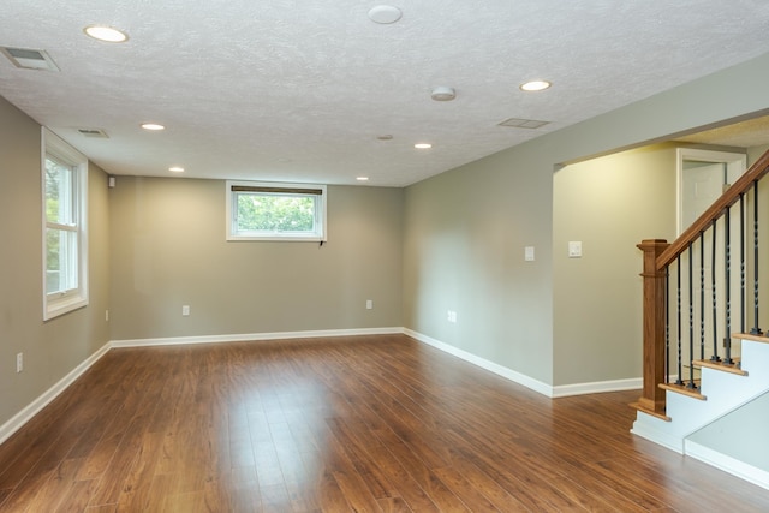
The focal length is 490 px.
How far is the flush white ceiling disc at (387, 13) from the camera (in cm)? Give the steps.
Endpoints: (367, 14), (403, 14)
True size ≈ 14.7 cm
Size in the image = 403 - 367 = 36 px
Depth = focal length × true size / size in the image = 490 × 14.7 / 36 = 200.1 cm
